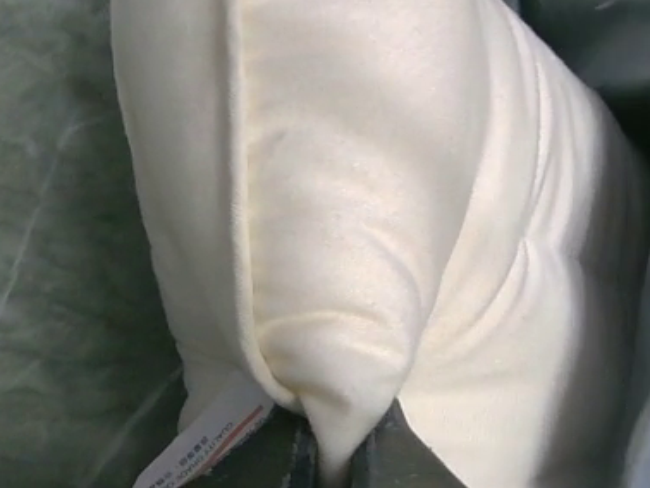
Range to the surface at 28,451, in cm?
17.4cm, roughly.

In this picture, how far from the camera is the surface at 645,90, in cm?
Roughly 21.1cm from the viewpoint.

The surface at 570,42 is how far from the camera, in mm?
231mm from the camera.

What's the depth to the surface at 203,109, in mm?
118mm or so.

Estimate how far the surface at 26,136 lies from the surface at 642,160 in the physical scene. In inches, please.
Estimated: 7.3in.

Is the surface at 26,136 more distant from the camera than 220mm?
No

